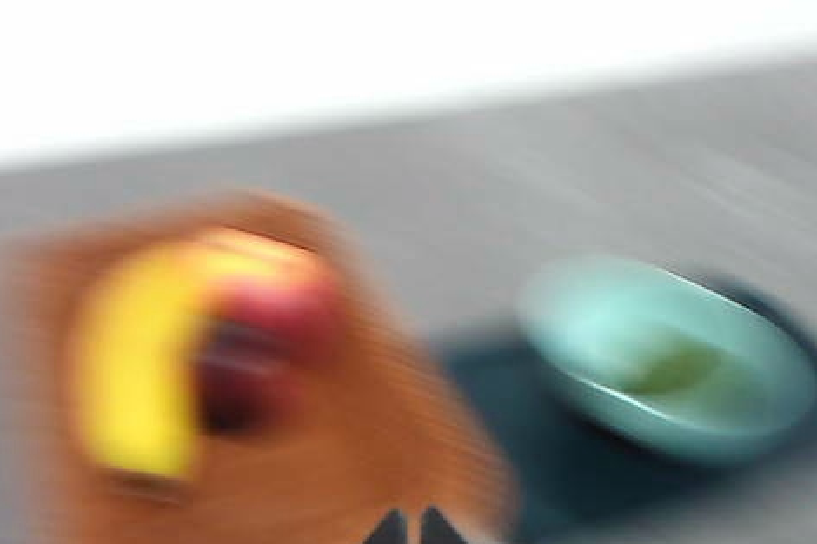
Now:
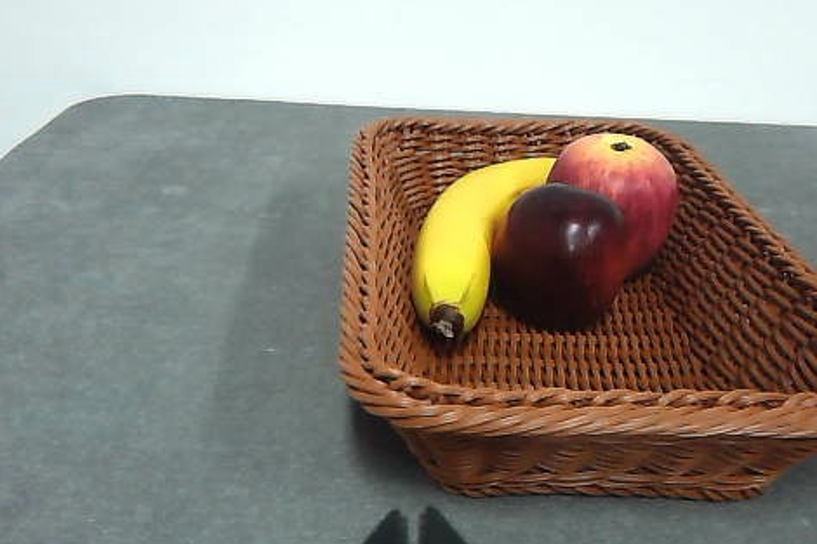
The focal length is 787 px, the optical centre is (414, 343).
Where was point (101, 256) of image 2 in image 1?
out of view
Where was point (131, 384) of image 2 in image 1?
out of view
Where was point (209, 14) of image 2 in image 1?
out of view
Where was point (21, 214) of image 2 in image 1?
out of view
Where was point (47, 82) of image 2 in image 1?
out of view
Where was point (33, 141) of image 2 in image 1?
out of view
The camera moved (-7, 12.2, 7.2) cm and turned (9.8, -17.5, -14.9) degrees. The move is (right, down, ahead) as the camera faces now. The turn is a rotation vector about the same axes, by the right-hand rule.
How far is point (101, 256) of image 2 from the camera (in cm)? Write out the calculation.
Match in image 1: out of view, so can't triangulate
Depth: about 45.0 cm
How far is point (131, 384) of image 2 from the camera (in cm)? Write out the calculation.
Match in image 1: out of view, so can't triangulate
Depth: about 35.0 cm
